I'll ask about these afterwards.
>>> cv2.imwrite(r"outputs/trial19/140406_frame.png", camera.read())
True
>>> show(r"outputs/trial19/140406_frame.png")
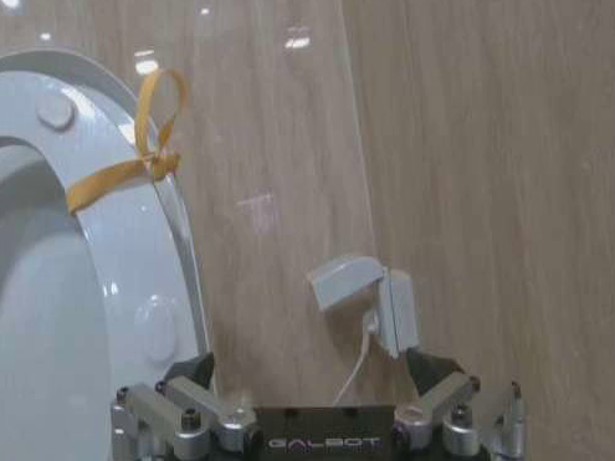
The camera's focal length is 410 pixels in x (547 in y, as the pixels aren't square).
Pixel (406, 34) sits 559 mm from the camera.
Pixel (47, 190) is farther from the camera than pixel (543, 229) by 96 mm.
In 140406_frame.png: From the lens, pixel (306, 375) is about 669 mm away.
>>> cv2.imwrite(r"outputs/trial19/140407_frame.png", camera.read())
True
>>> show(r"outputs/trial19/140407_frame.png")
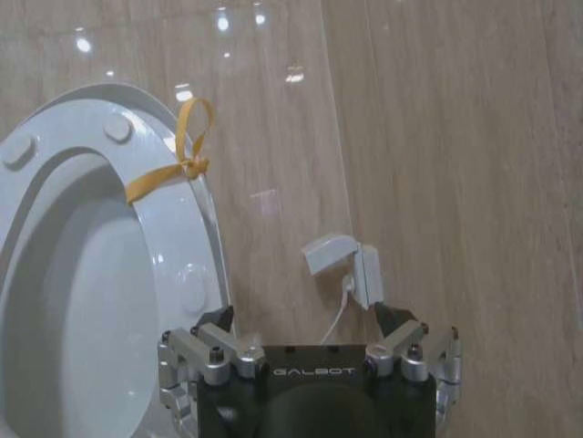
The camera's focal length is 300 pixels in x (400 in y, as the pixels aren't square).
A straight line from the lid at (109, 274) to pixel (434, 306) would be 500 mm long.
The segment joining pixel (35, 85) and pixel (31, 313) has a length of 479 mm.
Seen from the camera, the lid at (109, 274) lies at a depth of 441 mm.
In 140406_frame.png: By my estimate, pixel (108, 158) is 383 mm from the camera.
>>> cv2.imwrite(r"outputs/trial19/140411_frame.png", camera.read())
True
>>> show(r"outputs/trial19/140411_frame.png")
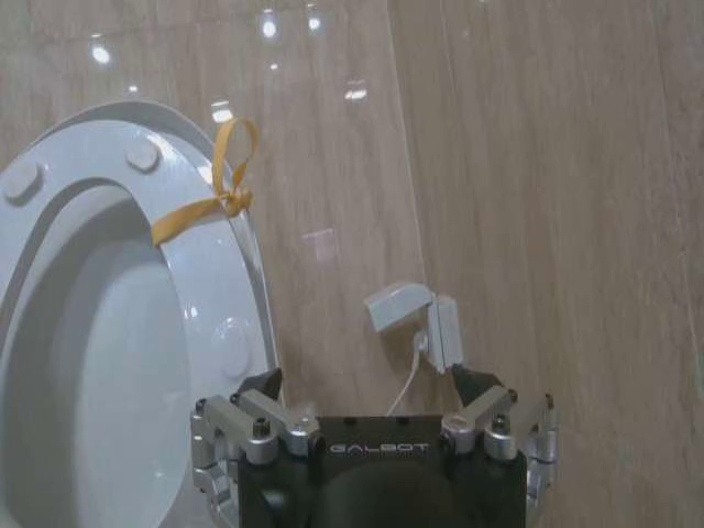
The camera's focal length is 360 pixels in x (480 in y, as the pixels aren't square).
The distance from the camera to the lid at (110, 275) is 449 mm.
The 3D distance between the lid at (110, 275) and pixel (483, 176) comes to 506 mm.
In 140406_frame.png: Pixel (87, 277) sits 438 mm from the camera.
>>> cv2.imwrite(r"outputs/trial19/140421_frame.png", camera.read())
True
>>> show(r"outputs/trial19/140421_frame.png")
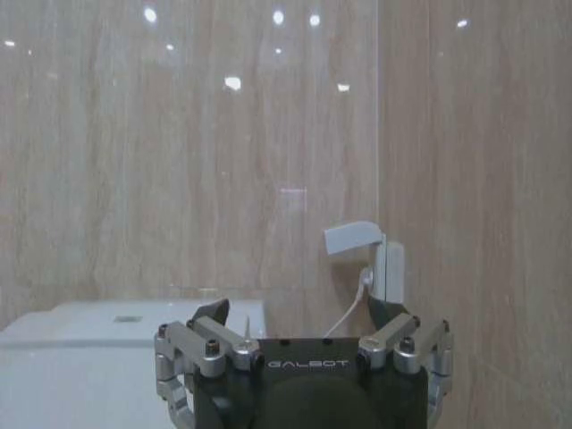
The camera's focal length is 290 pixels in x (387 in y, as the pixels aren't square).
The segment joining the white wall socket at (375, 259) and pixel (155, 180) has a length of 497 mm.
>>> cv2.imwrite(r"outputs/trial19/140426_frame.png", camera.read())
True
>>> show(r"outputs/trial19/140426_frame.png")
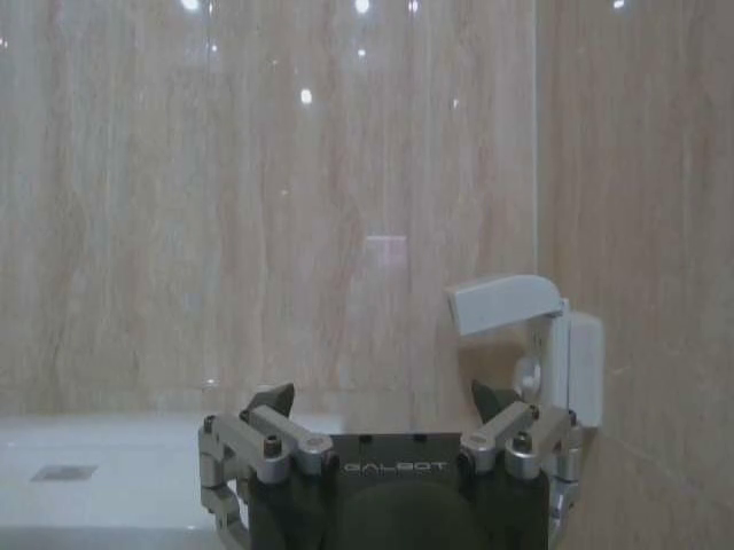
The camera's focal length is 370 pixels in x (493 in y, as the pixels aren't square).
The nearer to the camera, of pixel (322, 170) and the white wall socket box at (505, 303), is the white wall socket box at (505, 303).
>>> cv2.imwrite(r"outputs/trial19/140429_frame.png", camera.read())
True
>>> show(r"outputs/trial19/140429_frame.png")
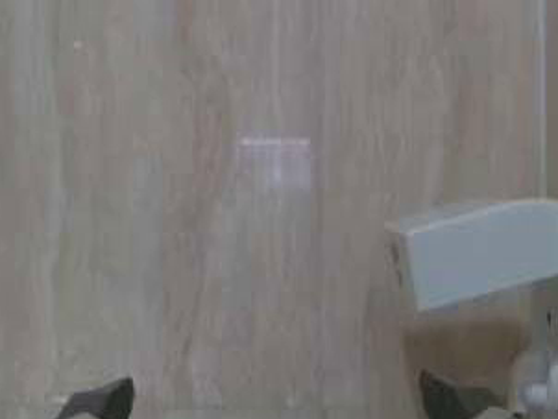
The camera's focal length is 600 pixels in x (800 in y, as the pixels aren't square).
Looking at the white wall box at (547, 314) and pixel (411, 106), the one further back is pixel (411, 106).
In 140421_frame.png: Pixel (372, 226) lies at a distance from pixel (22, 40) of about 859 mm.
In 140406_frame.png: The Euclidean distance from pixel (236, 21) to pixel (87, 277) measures 444 mm.
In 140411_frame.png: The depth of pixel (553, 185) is 357 mm.
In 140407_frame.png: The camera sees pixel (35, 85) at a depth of 663 mm.
